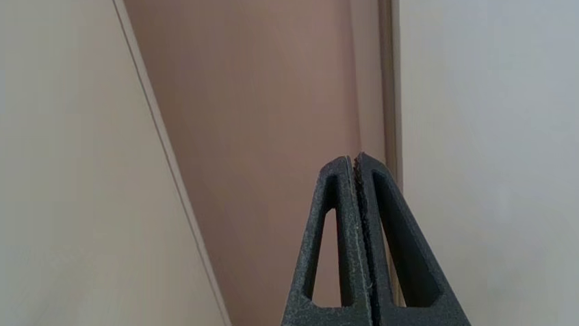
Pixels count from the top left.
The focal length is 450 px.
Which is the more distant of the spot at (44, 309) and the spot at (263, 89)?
The spot at (263, 89)
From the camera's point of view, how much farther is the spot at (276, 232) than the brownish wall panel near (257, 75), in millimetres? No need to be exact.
118 millimeters
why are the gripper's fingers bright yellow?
they aren't yellow, the gripper's fingers are black.
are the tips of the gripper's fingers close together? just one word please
yes
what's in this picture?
a black gripper with its fingertips together points up in front of a brownish panel with pale, plain surfaces on both sides.
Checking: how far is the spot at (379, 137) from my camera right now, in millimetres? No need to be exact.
600 millimeters
